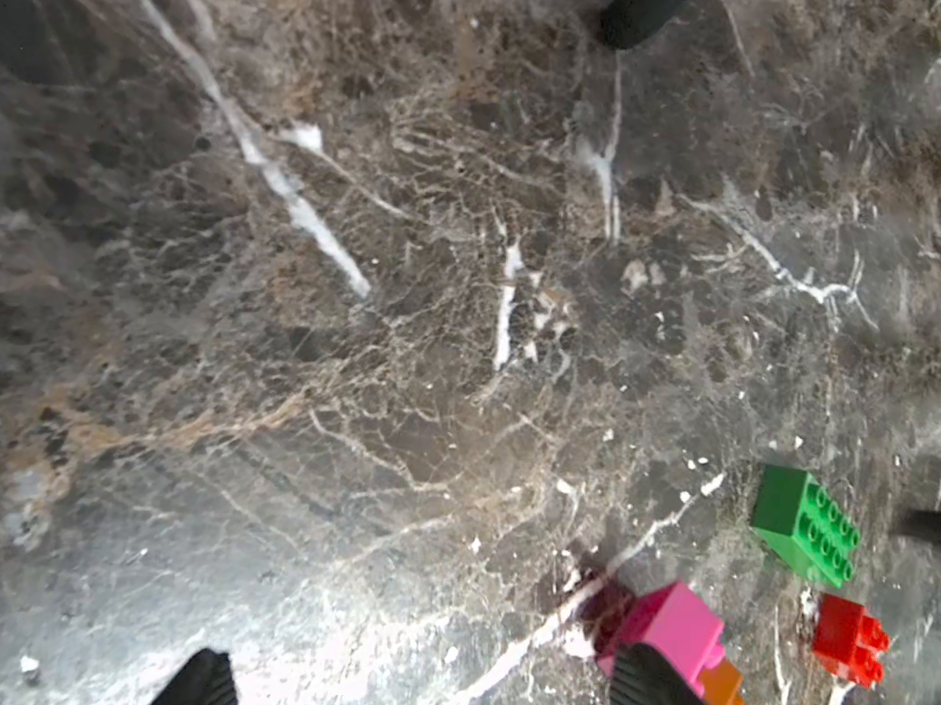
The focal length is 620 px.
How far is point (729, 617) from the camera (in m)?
0.287
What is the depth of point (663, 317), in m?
0.255
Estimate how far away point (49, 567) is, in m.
0.127
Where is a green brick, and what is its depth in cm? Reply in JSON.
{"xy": [804, 525], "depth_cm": 28.4}
